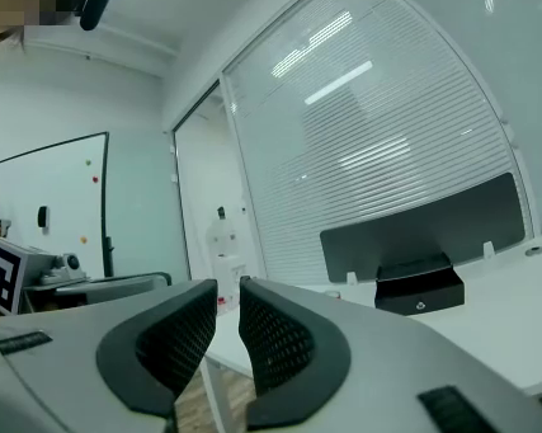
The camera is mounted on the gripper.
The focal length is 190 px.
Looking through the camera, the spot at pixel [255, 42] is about 40.6 inches away.
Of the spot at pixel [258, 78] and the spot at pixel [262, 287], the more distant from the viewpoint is the spot at pixel [258, 78].
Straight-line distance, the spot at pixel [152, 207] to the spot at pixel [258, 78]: 55.0 inches.
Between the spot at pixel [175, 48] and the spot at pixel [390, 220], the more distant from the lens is the spot at pixel [175, 48].
